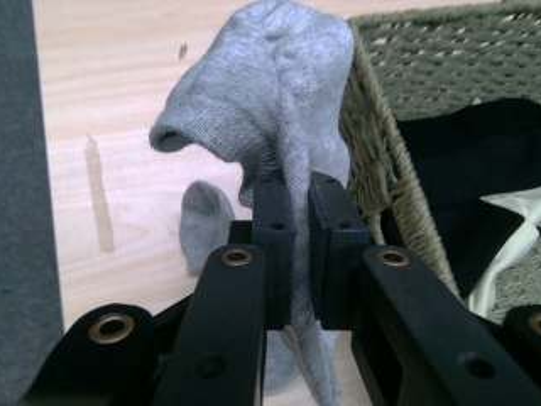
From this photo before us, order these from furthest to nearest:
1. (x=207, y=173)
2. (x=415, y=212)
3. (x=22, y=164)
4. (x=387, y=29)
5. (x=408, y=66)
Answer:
(x=22, y=164) → (x=207, y=173) → (x=408, y=66) → (x=387, y=29) → (x=415, y=212)

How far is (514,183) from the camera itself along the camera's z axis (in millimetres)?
268

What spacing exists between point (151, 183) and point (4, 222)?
0.800 meters

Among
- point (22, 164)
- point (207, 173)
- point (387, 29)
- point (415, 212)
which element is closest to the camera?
point (415, 212)

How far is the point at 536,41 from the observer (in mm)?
239

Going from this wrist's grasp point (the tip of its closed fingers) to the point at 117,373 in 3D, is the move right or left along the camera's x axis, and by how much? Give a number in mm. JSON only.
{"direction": "left", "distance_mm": 31}

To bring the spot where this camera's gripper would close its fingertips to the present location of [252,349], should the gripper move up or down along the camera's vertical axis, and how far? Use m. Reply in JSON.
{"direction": "down", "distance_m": 0.020}

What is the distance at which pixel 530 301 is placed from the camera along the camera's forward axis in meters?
0.272

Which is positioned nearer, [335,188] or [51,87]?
[335,188]

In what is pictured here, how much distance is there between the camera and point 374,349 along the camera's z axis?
0.075 metres

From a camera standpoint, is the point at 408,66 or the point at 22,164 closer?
the point at 408,66

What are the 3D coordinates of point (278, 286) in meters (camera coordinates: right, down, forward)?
(0.002, 0.019, 0.085)

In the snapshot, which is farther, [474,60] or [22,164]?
[22,164]

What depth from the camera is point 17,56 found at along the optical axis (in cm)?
98.2

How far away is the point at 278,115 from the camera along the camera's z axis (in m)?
0.104

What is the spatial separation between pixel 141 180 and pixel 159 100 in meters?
0.067

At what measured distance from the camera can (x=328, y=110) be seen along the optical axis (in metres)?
0.125

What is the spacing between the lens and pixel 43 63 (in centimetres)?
28.3

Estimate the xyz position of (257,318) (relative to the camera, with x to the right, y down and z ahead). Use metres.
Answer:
(-0.002, 0.019, 0.060)

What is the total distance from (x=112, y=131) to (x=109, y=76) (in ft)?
0.156

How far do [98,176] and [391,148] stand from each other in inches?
7.97

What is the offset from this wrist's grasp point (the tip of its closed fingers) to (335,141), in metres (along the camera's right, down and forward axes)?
(0.015, -0.025, 0.027)

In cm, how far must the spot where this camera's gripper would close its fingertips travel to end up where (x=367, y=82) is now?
9.6

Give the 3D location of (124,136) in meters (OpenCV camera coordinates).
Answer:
(-0.110, -0.050, 0.274)

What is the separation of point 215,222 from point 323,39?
166 millimetres

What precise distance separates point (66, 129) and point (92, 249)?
0.094m

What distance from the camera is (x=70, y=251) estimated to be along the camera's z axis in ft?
0.806
